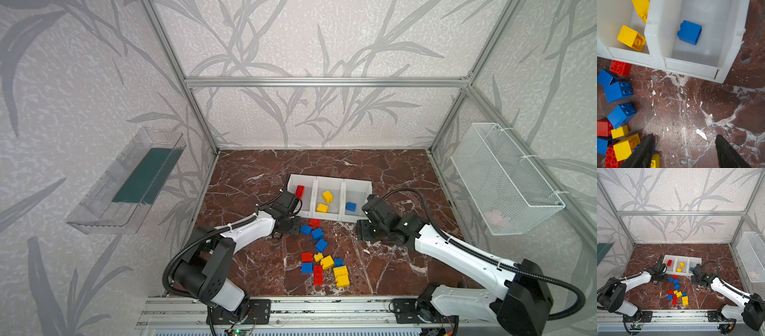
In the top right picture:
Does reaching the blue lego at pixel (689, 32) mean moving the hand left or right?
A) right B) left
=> A
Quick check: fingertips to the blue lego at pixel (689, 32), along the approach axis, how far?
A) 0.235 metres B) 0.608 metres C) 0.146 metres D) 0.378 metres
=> C
